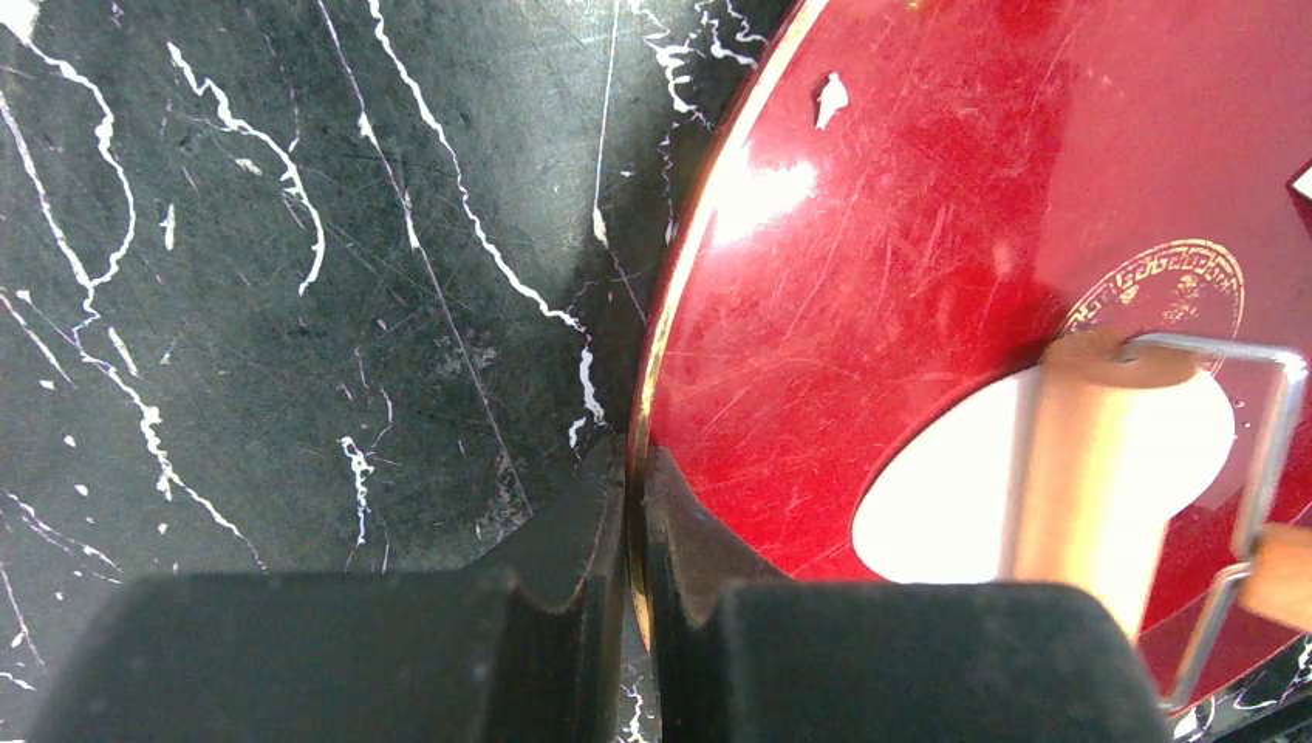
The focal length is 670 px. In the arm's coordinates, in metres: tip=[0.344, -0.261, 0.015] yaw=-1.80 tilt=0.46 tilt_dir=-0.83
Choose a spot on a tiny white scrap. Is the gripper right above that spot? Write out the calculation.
Tiny white scrap: pixel (836, 101)
Spot straight below the gripper: (632, 456)
Offset right in the image: about 0.038 m
Offset up in the image: about 0.074 m
Image right, in the arm's axes = (cos(yaw), sin(yaw)) = (cos(-1.80), sin(-1.80)) = (-0.227, -0.974)
Image up, in the arm's axes = (-sin(yaw), cos(yaw)) = (0.974, -0.227)
Move = offset right * image right + offset up * image up = 0.038 * (-0.227, -0.974) + 0.074 * (0.974, -0.227) = (0.063, -0.054) m
Target = tip + move = (0.344, -0.261) + (0.063, -0.054) = (0.407, -0.315) m
Distance to move = sqrt(0.063^2 + (-0.054)^2) = 0.083 m
Lined up (within 0.02 m)? 0.083 >= 0.02, so no
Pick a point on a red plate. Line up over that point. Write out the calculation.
Red plate: pixel (1035, 192)
Spot straight below the gripper: (632, 456)
Offset right in the image: about 0.090 m
Offset up in the image: about 0.054 m
Image right, in the arm's axes = (cos(yaw), sin(yaw)) = (cos(-1.80), sin(-1.80)) = (-0.227, -0.974)
Image up, in the arm's axes = (-sin(yaw), cos(yaw)) = (0.974, -0.227)
Move = offset right * image right + offset up * image up = 0.090 * (-0.227, -0.974) + 0.054 * (0.974, -0.227) = (0.032, -0.100) m
Target = tip + move = (0.344, -0.261) + (0.032, -0.100) = (0.376, -0.361) m
Distance to move = sqrt(0.032^2 + (-0.100)^2) = 0.105 m
Already lined up (within 0.02 m)? 0.105 >= 0.02, so no
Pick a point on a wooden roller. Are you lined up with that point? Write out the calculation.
Wooden roller: pixel (1122, 426)
Spot straight below the gripper: (632, 456)
Offset right in the image: about 0.114 m
Offset up in the image: about 0.002 m
Image right, in the arm's axes = (cos(yaw), sin(yaw)) = (cos(-1.80), sin(-1.80)) = (-0.227, -0.974)
Image up, in the arm's axes = (-sin(yaw), cos(yaw)) = (0.974, -0.227)
Move = offset right * image right + offset up * image up = 0.114 * (-0.227, -0.974) + 0.002 * (0.974, -0.227) = (-0.024, -0.111) m
Target = tip + move = (0.344, -0.261) + (-0.024, -0.111) = (0.320, -0.372) m
Distance to move = sqrt((-0.024)^2 + (-0.111)^2) = 0.114 m
Lined up (within 0.02 m)? 0.114 >= 0.02, so no
